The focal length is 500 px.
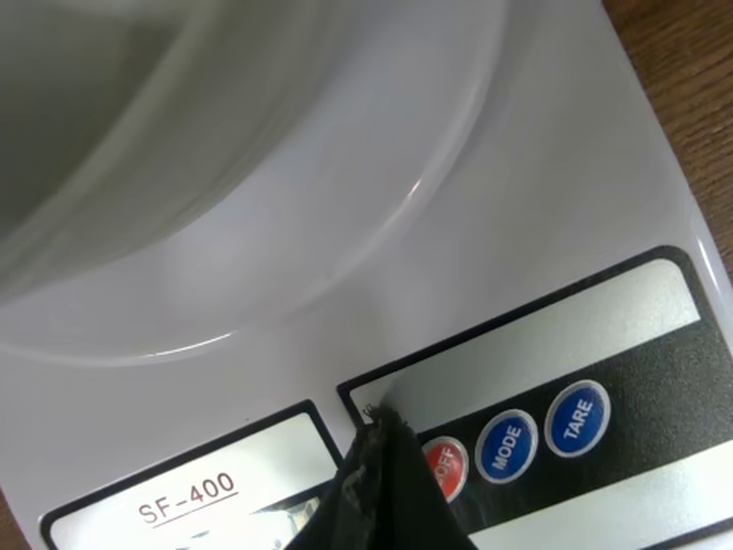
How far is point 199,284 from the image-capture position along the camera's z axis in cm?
8.9

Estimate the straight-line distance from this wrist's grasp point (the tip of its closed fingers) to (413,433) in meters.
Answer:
0.008

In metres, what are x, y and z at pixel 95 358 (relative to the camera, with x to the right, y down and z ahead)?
(-0.050, 0.015, 0.094)

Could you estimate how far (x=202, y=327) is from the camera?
3.65 inches

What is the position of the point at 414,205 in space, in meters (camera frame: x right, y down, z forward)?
(0.008, -0.012, 0.086)

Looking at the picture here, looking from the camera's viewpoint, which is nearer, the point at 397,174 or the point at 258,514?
the point at 397,174

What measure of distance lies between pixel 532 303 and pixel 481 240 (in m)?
0.015

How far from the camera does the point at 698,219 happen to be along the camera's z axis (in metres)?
0.083

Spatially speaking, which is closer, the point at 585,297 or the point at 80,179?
the point at 585,297

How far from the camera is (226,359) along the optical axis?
9.9 centimetres

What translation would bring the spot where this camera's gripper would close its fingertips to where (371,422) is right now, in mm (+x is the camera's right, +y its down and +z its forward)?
(-4, -5, 1)

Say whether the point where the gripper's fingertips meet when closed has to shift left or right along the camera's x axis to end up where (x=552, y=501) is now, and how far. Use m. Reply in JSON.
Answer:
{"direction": "right", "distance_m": 0.031}

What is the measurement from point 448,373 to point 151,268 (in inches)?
2.22

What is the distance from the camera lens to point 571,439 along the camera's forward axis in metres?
0.091

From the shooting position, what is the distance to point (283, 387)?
98 mm

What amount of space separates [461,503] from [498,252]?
0.050 meters

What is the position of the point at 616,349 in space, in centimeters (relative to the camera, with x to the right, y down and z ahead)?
(4.5, 1.3, 8.7)

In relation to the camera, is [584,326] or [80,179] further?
[80,179]

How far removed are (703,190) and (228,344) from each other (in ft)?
0.342

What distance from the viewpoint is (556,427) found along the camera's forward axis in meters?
0.091

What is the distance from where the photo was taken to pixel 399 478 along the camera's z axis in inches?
2.78

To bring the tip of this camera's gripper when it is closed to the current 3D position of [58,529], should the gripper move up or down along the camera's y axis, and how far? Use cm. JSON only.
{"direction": "down", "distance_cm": 2.1}

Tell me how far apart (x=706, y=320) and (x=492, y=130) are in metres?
0.051

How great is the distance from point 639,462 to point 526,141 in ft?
0.207

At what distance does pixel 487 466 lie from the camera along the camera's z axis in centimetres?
9.4
